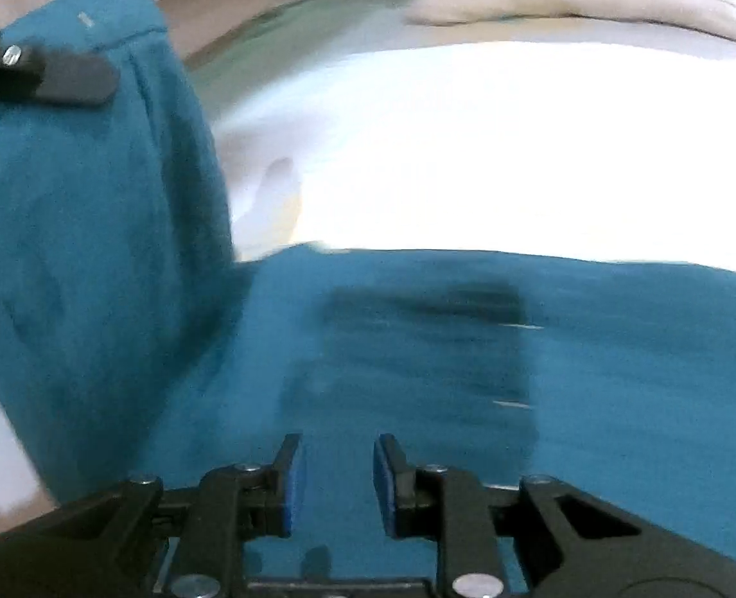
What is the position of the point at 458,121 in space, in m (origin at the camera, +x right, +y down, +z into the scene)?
(0.080, -0.156, 0.398)

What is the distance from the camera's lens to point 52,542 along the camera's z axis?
0.180 ft

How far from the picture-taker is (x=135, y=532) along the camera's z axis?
6.6 centimetres

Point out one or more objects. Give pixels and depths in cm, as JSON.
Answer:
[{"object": "teal pants", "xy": [559, 365], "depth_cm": 21.1}]

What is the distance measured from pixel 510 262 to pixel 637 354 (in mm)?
90

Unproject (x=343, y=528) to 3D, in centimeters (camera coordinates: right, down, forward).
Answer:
(-0.9, 9.6, 18.6)

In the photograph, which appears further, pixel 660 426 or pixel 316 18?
pixel 316 18

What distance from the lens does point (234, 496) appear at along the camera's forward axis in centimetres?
7.9

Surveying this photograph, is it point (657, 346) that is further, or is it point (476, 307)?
point (476, 307)

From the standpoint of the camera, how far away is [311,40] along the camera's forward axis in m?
0.791

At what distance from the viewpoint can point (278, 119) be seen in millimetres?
532

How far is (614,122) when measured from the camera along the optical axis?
338 mm

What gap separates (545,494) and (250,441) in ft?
0.576

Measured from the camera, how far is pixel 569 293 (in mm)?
236

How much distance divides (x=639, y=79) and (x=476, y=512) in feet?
1.536

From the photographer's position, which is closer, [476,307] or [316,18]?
[476,307]

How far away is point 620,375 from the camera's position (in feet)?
0.645

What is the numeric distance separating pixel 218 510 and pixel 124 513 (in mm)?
17
